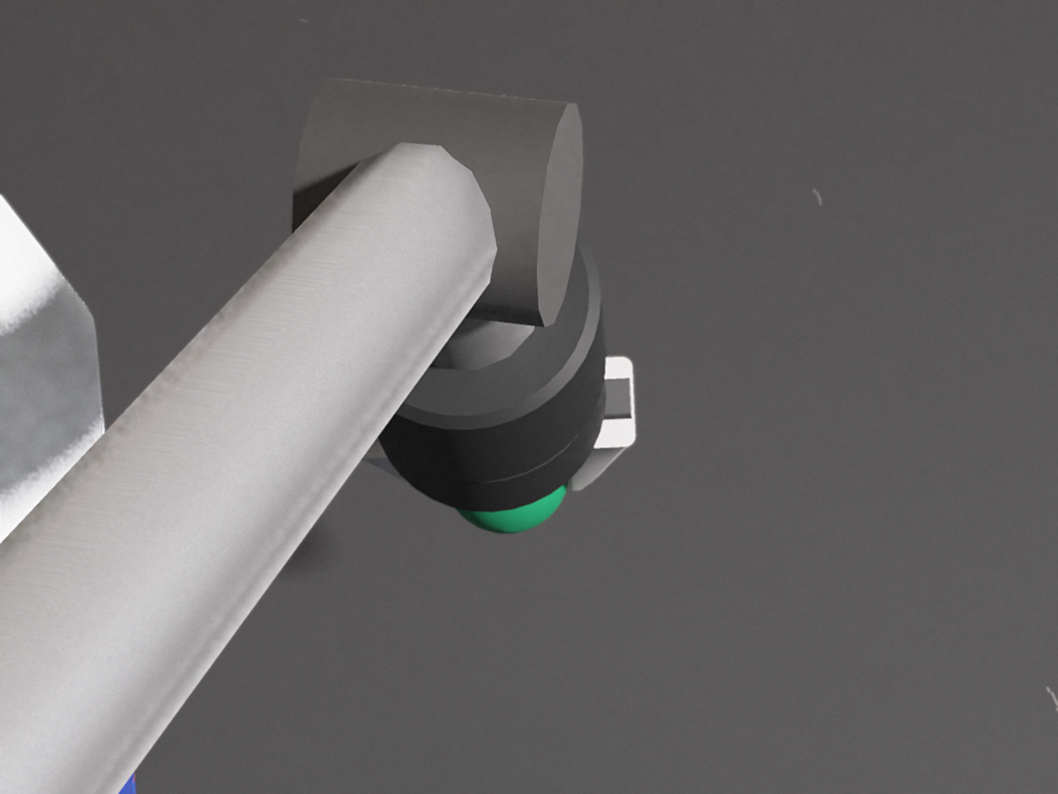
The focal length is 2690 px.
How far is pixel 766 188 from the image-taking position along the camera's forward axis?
1.27m

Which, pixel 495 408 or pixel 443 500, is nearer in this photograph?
pixel 495 408

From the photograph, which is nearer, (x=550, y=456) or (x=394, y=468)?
(x=550, y=456)

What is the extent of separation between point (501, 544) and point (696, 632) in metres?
0.09

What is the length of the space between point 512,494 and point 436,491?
0.076 ft

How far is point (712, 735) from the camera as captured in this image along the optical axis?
0.93m

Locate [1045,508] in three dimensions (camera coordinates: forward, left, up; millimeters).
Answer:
(1045, -200, -43)

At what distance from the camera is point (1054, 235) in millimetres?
1232

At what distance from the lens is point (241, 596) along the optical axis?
48.6cm

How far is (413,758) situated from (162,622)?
0.47 metres

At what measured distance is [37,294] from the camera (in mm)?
672

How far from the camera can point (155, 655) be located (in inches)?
17.74

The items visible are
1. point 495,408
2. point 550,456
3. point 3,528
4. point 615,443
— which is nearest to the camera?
point 3,528

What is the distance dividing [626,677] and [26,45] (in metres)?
0.60

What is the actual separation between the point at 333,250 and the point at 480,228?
5.8 cm

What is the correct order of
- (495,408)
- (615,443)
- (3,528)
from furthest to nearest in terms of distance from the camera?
(615,443), (495,408), (3,528)

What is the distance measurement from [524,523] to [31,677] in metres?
0.47

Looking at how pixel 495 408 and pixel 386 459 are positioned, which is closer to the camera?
pixel 495 408

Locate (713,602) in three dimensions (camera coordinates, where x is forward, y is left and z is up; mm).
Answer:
(990, -68, -75)

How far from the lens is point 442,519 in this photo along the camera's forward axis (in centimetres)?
103.4

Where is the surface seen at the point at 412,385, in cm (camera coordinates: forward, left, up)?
(58.7, 2.5, 0.3)

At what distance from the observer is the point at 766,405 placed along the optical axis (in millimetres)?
1106

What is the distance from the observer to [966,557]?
3.335ft
